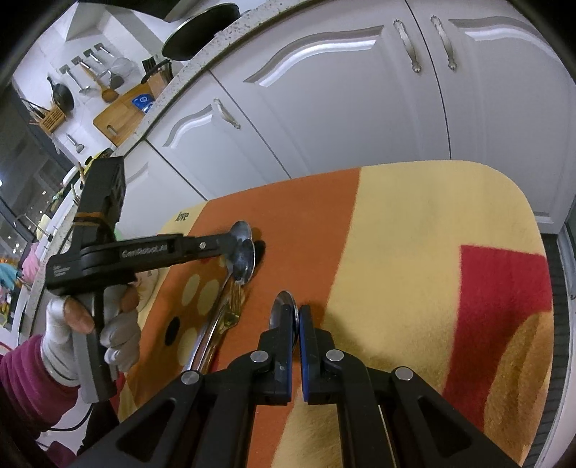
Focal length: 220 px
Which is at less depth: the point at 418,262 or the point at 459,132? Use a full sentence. Depth-wise, of the point at 418,262 and the point at 459,132, the nearer is the point at 418,262.
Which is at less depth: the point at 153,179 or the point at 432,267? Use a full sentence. Depth-wise, of the point at 153,179 and the point at 432,267, the nearer is the point at 432,267.
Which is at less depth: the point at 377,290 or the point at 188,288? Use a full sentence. Depth-wise, of the point at 377,290 and the point at 188,288, the nearer is the point at 377,290.
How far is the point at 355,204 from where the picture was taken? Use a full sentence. The depth at the point at 355,204 is 18.0 cm.
